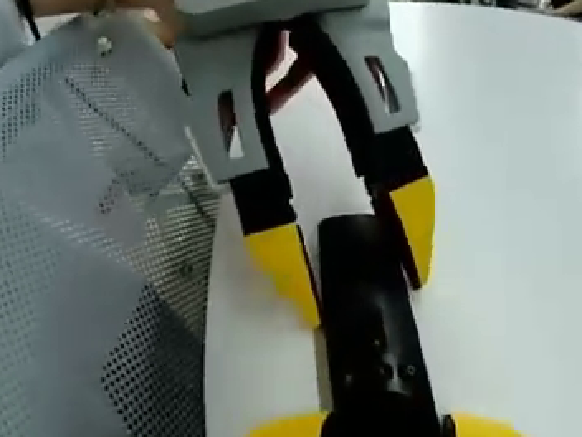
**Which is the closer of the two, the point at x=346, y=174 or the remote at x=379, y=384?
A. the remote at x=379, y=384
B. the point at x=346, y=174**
A.

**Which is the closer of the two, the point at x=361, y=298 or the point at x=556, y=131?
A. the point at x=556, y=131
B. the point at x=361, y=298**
B.

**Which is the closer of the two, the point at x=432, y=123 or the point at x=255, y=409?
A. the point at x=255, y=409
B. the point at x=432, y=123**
A.

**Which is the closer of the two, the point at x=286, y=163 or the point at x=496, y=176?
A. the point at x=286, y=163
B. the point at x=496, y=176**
B.

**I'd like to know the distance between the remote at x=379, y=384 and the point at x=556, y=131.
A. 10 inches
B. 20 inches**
A.

